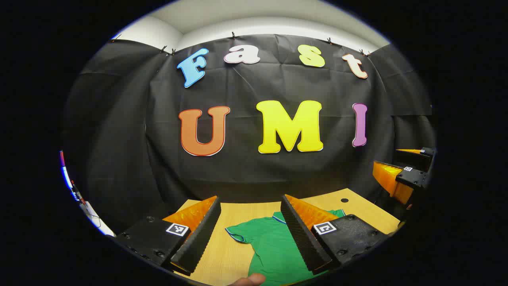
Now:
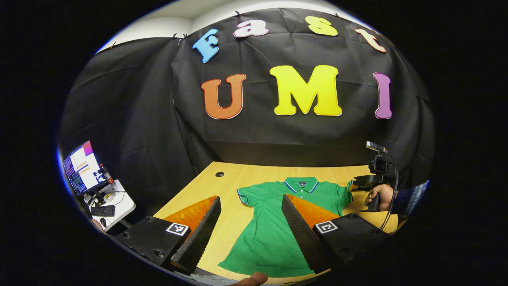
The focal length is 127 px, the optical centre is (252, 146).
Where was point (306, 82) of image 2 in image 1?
[291, 118]
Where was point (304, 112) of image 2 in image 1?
[288, 149]
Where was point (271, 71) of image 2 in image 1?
[258, 106]
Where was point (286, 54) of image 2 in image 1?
[274, 87]
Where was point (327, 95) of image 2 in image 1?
[310, 131]
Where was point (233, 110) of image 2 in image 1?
[213, 147]
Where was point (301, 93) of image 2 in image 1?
[286, 130]
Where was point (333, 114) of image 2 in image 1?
[315, 149]
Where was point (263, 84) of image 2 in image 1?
[247, 119]
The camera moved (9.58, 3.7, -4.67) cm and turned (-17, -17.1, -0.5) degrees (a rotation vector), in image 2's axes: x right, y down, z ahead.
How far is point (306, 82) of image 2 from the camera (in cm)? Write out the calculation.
Match in image 1: (291, 118)
Lens distortion: too large to triangulate
Depth ≈ 49.5 cm
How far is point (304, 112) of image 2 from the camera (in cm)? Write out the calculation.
Match in image 1: (288, 149)
Lens distortion: too large to triangulate
Depth ≈ 55.1 cm
